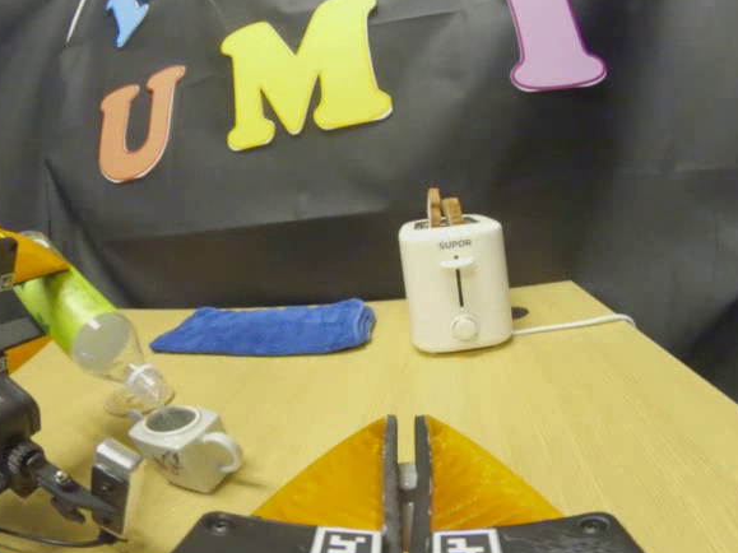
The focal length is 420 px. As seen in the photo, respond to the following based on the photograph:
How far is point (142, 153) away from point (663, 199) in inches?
44.02

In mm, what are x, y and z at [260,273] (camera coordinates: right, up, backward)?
(-219, 4, -801)

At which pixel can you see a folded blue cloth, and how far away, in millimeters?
(267, 328), 616 millimeters

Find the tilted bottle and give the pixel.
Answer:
(83,319)

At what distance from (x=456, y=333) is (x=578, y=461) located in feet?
0.801

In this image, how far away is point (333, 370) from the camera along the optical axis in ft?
1.577

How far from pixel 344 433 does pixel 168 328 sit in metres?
0.524

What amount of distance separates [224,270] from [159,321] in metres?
0.189

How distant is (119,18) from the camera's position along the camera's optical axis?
2.815 ft

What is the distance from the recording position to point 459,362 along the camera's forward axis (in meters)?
0.448

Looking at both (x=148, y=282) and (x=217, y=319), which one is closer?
(x=217, y=319)

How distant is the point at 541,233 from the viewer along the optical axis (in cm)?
64.5

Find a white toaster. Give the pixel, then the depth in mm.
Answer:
(456, 282), 452 mm

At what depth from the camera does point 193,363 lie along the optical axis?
529 millimetres

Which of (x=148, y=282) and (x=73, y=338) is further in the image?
(x=148, y=282)

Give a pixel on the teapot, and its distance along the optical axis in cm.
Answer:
[188,447], 22.9 cm

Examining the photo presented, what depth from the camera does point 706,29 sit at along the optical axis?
14.67 inches

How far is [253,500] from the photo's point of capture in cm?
24.1

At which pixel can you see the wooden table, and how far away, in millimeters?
[613, 435], 244 millimeters

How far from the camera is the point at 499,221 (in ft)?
2.154

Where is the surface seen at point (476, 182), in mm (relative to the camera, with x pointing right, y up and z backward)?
(176, 175, -639)

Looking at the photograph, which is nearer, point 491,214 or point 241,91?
point 491,214
